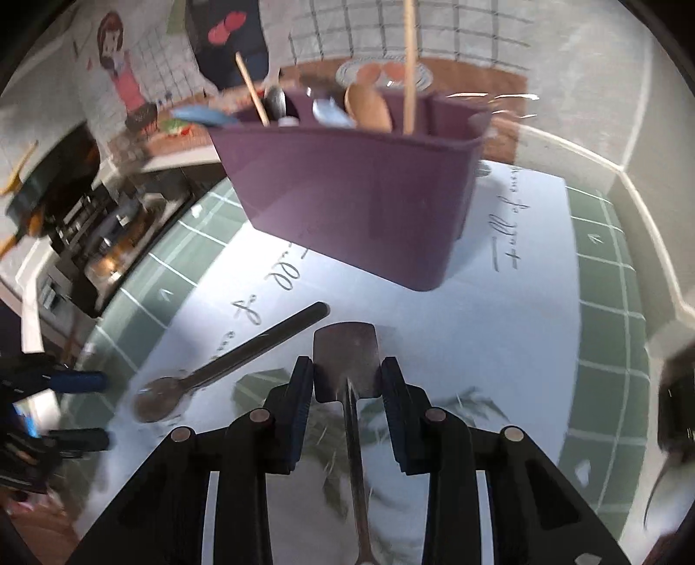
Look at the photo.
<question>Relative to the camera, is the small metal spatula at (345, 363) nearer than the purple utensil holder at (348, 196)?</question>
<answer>yes</answer>
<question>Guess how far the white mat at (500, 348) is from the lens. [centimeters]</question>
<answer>approx. 14 centimeters</answer>
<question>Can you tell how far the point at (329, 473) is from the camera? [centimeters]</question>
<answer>approx. 12 centimeters</answer>
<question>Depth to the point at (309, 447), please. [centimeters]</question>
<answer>approx. 13 centimeters</answer>
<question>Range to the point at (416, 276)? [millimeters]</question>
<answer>approx. 165 millimeters</answer>
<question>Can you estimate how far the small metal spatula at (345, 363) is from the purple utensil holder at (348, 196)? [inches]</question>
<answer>approx. 3 inches</answer>
